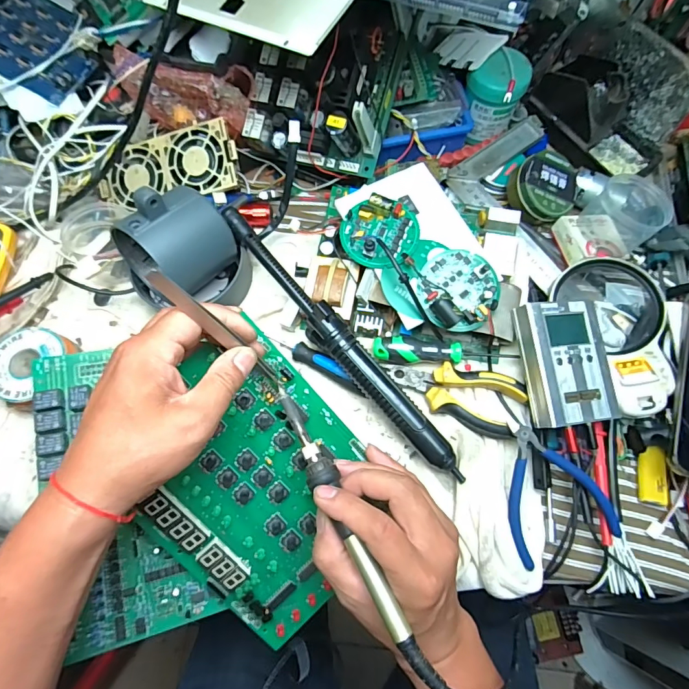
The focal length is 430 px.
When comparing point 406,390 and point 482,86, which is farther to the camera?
point 482,86

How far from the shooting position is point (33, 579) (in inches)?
8.63

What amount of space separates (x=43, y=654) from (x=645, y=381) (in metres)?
0.458

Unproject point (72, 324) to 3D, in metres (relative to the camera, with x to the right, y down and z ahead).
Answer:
(-0.270, -0.020, 0.426)

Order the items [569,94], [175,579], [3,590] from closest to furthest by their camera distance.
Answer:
[3,590] → [175,579] → [569,94]

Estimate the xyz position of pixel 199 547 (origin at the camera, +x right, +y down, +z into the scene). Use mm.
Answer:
(-108, 151, 320)

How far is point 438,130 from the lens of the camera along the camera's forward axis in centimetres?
43.9

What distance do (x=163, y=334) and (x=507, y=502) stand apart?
29.3 centimetres

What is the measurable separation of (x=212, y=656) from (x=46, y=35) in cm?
66.8

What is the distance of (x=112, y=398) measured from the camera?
232mm

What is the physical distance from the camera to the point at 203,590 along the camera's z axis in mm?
334

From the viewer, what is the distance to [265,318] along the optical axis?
16.55 inches

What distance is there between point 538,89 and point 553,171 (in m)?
0.131

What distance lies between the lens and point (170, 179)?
423 mm

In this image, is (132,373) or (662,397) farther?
(662,397)

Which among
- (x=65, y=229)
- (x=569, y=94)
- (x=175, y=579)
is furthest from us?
(x=569, y=94)

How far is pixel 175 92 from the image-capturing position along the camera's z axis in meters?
0.405

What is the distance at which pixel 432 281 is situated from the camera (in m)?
0.378

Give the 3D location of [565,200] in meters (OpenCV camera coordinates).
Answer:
(0.223, -0.145, 0.431)

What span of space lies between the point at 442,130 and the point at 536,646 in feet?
2.959

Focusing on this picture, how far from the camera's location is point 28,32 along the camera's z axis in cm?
43.8

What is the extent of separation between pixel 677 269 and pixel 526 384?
0.217 metres
